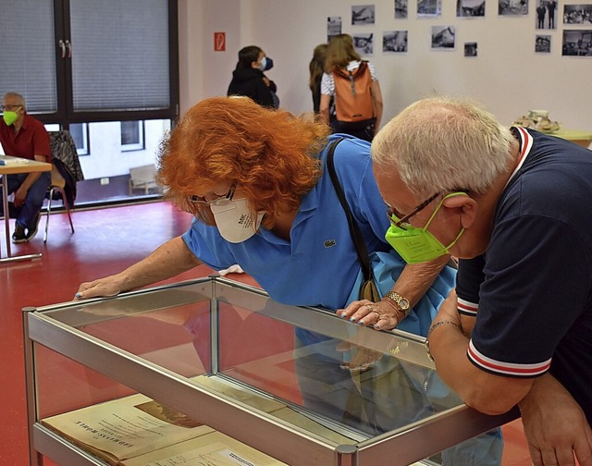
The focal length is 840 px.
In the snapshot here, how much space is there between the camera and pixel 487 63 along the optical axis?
7809 millimetres

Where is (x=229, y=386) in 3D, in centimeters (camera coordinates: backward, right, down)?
(-172, -14, 32)

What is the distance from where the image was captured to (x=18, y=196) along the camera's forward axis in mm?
7195

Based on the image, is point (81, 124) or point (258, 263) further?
point (81, 124)

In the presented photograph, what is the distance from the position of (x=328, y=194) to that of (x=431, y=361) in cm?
61

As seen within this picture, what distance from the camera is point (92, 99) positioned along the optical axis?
9.20 m

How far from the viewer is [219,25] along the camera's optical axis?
1008 cm

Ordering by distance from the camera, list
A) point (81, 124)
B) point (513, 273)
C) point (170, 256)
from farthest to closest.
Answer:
1. point (81, 124)
2. point (170, 256)
3. point (513, 273)

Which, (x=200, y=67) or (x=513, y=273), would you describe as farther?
(x=200, y=67)

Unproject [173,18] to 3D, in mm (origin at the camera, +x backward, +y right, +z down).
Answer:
(-9789, -1430, -2498)

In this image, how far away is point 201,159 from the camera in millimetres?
1896

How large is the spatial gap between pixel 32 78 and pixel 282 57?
9.28ft

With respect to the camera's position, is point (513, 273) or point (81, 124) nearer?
point (513, 273)

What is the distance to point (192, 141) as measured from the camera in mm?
1917

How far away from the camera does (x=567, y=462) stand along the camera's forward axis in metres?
1.32

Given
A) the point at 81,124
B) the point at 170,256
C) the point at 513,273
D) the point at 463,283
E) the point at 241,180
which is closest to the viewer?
the point at 513,273

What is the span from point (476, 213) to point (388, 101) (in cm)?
772

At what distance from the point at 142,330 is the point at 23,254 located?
17.2 ft

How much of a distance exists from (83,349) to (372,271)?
719 mm

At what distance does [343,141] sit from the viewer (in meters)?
2.13

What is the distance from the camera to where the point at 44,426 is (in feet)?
6.49

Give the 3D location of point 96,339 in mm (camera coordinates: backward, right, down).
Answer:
(-1805, -429, 230)

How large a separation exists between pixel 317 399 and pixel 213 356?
1.47ft
